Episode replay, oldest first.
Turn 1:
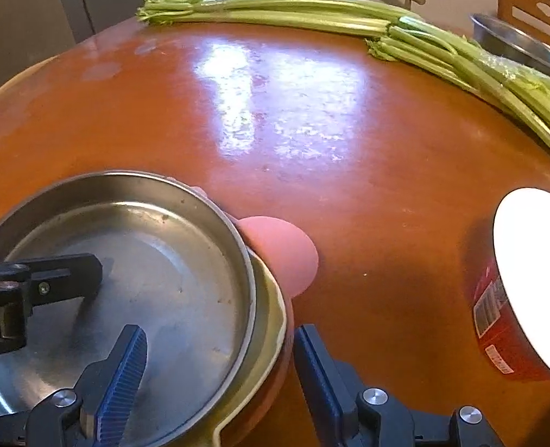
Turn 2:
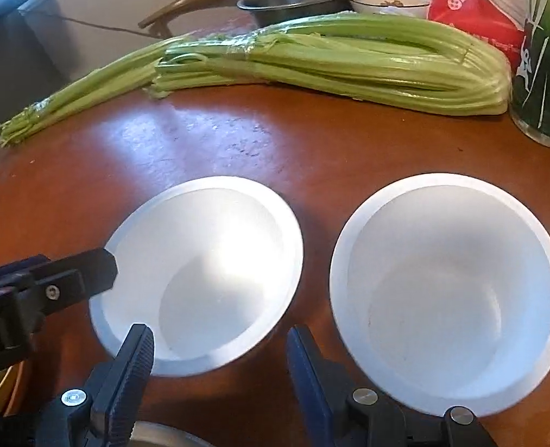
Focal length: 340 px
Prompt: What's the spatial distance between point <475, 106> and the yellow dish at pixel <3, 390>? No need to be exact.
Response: about 0.40 metres

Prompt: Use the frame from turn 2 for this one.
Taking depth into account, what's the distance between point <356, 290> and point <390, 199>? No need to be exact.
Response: about 0.05 metres

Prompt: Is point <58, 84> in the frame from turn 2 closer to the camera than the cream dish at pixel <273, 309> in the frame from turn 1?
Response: no

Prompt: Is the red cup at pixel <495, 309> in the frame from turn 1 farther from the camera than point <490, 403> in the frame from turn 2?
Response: yes

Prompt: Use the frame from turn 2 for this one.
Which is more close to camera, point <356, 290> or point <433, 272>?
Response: point <356, 290>

